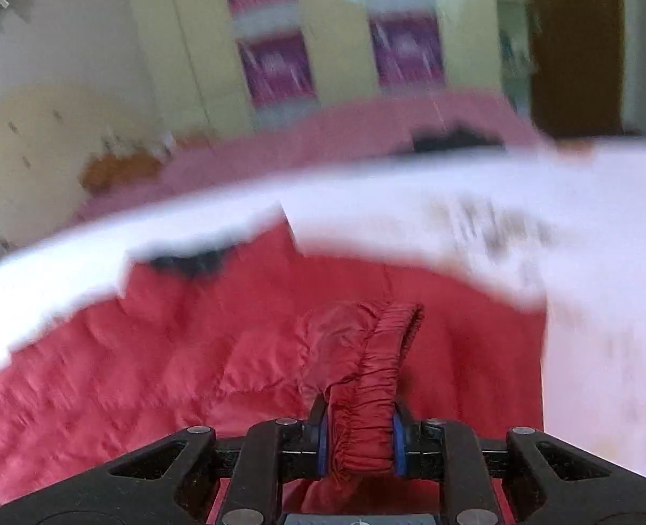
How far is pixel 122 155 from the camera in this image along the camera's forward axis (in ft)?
5.284

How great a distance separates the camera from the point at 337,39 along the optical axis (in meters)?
1.956

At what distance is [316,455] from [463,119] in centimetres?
150.6

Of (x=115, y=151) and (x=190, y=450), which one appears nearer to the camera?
(x=190, y=450)

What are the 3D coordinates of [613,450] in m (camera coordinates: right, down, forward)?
(0.166, 0.104, 0.163)

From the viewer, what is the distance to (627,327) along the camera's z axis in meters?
0.229

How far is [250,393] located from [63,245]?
0.535 metres

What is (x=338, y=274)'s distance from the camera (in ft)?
1.043

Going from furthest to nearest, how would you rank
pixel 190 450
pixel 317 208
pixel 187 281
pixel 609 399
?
pixel 317 208
pixel 187 281
pixel 609 399
pixel 190 450

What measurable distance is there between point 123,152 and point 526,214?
1757 mm

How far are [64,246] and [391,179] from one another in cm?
53.3

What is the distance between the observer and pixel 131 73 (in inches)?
73.59

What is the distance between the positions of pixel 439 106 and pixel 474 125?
30.8 cm

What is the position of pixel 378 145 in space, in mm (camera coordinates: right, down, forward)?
(181, -400, 1291)

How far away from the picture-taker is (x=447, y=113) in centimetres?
145.7

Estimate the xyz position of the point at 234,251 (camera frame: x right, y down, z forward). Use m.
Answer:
(-0.083, -0.011, 0.366)

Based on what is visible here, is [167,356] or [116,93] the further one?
[116,93]

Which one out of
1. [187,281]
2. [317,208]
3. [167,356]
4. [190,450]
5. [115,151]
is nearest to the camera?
[190,450]

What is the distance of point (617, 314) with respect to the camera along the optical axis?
0.789ft

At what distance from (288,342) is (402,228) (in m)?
0.188

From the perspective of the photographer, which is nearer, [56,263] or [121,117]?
[56,263]

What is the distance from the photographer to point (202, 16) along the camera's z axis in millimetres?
1878

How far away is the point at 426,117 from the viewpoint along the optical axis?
1456mm
